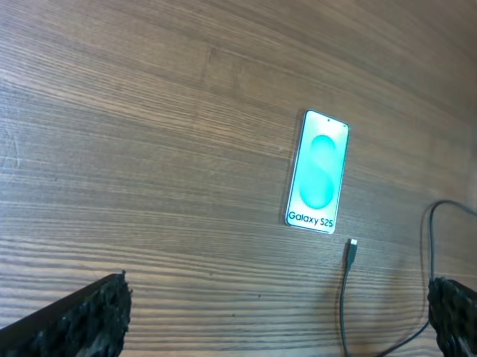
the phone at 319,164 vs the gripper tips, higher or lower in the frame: higher
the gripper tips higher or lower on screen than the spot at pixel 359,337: higher
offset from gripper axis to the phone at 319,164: 42 millimeters to the right, 88 millimeters down
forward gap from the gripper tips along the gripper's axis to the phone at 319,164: 301 millimeters
